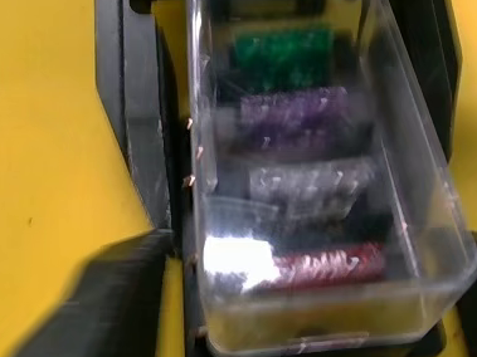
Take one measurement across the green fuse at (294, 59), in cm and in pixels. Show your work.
True span ≈ 1.9 cm
Opposite edges: (238, 65), (329, 56)
Apparent span = √((329 - 238)² + (65 - 56)²) = 91 px
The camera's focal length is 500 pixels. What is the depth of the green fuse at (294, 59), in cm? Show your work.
Distance from the camera = focal length × true span / apparent span = 500 × 1.9 / 91 = 10.4 cm
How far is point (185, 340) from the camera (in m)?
0.10
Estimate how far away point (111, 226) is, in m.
0.11
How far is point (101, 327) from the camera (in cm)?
6.7
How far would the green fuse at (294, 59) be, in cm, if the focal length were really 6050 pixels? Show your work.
Distance from the camera = focal length × true span / apparent span = 6050 × 1.9 / 91 = 126.3 cm
